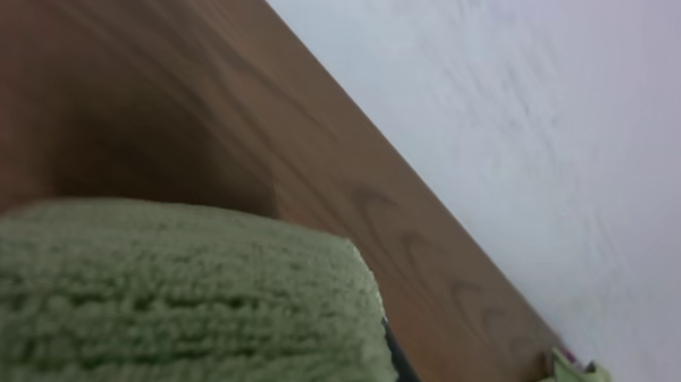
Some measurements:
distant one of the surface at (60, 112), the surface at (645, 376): the surface at (645, 376)
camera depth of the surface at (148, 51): 0.242 metres
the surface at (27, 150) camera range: 0.182 metres
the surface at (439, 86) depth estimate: 0.391 metres
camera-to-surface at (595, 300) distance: 0.653 metres
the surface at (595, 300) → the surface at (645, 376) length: 0.411 metres
